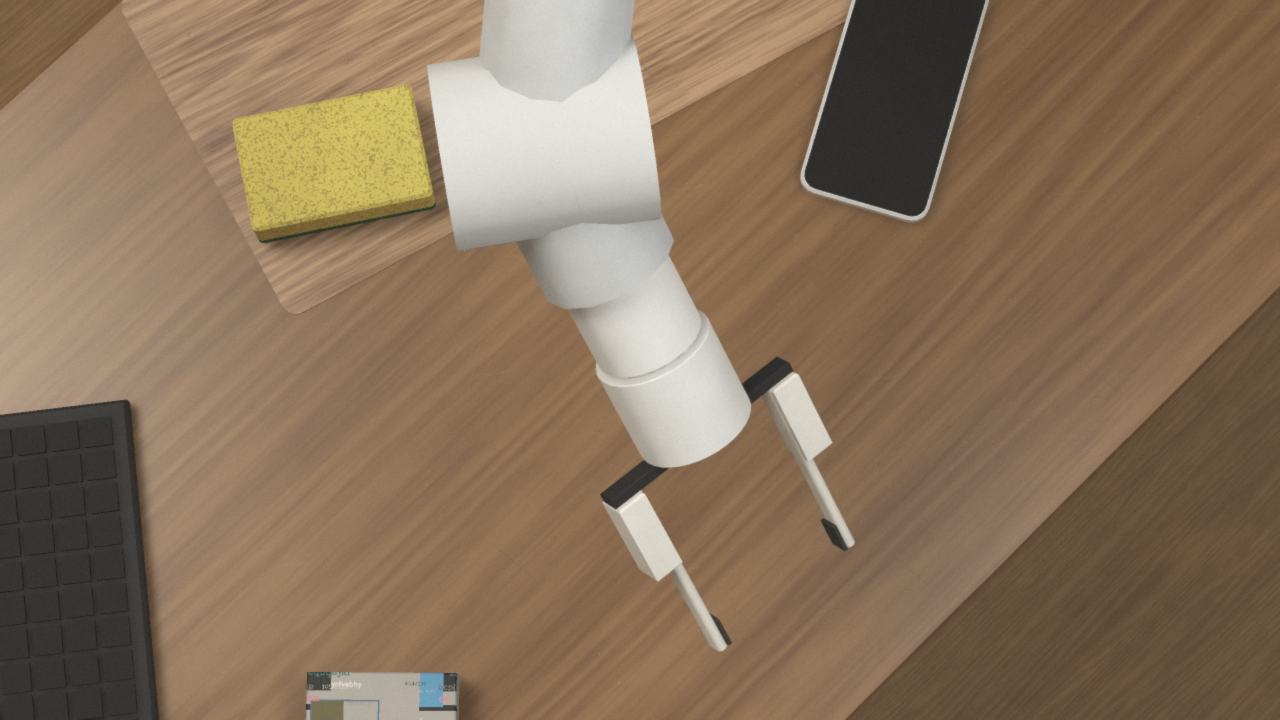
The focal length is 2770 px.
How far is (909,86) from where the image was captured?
1.614m

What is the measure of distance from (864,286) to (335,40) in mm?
342

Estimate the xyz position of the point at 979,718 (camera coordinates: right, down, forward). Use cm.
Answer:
(27.1, 28.6, 220.4)

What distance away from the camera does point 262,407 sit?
5.200 ft

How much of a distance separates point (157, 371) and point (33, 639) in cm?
16.8

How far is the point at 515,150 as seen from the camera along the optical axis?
1202mm

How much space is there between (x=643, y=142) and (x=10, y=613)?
1.783 ft

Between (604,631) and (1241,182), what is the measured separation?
1.491 ft

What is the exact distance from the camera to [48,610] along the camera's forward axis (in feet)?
5.068

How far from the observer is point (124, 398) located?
1585 mm

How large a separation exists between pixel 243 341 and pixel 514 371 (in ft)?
0.515

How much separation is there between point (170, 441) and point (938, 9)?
1.680ft

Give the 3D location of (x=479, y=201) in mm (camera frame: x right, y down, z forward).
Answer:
(-70, -69, 1209)

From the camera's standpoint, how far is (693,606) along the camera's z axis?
135.4 centimetres

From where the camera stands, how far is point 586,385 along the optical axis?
1.589 meters

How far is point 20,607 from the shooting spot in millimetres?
1545

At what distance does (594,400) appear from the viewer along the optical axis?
1587mm

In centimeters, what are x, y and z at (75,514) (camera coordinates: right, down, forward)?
(-31.7, 8.7, 155.5)
